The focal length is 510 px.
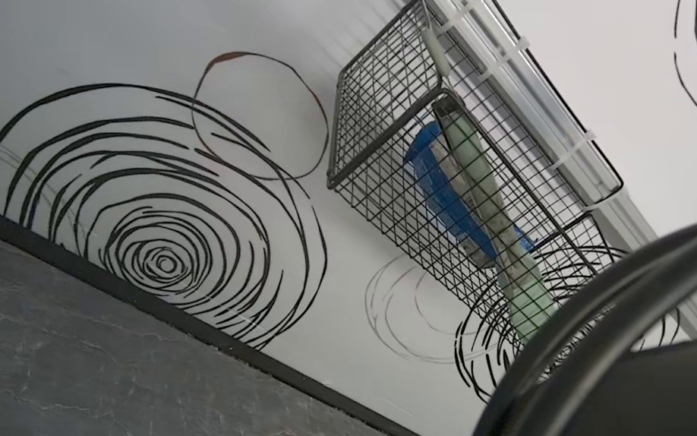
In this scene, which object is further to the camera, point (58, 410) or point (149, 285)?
point (149, 285)

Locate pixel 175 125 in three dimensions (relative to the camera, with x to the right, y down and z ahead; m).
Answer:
(-0.147, -0.076, 0.513)

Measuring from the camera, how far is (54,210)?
55.8 centimetres

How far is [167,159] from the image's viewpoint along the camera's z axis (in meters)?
0.53

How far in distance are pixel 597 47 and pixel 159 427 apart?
0.51m

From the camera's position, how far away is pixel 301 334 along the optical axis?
649mm

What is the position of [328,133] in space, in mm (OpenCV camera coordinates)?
(-13, -74, 508)

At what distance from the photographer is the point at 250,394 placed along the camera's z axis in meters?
0.58

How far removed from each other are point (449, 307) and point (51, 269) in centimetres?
40.2

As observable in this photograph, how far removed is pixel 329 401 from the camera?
0.68 meters

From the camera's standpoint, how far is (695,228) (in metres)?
0.07

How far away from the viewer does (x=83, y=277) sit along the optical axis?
1.823 ft

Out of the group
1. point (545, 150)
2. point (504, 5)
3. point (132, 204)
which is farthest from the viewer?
point (132, 204)

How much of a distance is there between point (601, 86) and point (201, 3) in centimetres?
34.8

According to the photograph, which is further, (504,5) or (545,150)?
(545,150)

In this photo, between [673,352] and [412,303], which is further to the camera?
[412,303]

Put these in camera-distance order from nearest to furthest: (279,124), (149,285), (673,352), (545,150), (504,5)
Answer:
1. (673,352)
2. (504,5)
3. (545,150)
4. (279,124)
5. (149,285)

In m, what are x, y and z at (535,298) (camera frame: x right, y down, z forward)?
(0.136, 0.055, 0.347)

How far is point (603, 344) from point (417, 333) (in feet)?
1.96

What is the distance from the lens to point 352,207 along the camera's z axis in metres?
0.55

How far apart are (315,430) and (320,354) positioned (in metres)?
0.09

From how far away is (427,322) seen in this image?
0.64m

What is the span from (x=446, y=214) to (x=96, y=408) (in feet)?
1.07
